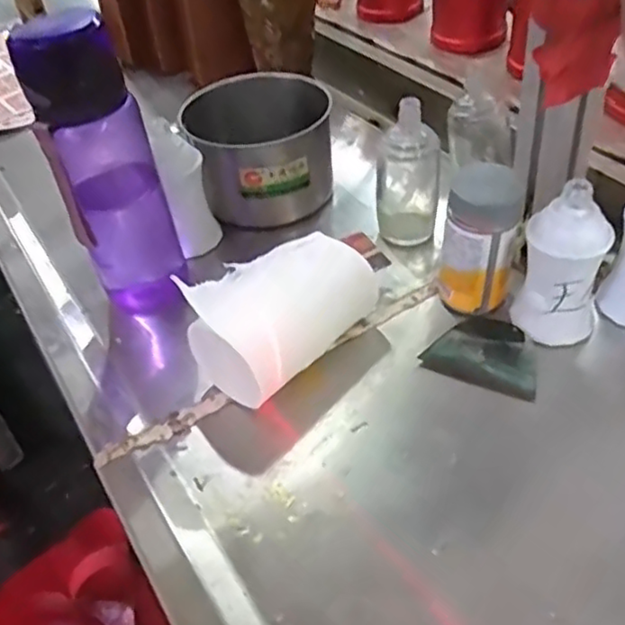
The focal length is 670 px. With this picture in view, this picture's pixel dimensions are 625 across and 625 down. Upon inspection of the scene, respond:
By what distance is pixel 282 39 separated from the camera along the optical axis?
0.750m

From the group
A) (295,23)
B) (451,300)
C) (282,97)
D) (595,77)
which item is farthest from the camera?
(295,23)

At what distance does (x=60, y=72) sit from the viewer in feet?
1.386

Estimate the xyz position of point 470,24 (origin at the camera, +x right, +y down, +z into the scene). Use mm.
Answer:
(188, -342, 797)

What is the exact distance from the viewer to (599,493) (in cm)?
50.1

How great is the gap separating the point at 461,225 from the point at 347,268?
0.285 ft

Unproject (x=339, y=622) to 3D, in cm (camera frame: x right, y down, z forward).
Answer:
(1.5, 16.9, 36.3)

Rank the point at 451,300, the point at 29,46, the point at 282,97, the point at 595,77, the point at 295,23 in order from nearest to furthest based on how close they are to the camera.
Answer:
the point at 29,46
the point at 595,77
the point at 451,300
the point at 282,97
the point at 295,23

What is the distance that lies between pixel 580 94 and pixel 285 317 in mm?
257

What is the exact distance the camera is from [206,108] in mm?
627

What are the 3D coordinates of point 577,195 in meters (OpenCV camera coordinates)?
(0.173, -0.076, 0.436)

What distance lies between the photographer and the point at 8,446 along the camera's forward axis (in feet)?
3.954

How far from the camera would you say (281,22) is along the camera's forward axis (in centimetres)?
73.8

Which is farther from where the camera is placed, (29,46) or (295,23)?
(295,23)

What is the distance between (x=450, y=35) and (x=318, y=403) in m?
0.536

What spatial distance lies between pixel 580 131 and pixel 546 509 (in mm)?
287

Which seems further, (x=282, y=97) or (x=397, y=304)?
(x=282, y=97)

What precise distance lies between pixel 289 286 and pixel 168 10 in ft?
1.727

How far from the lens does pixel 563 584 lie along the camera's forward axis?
0.487m

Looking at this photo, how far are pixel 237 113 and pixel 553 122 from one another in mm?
288

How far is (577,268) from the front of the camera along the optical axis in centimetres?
45.5

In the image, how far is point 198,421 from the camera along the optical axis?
47.4cm
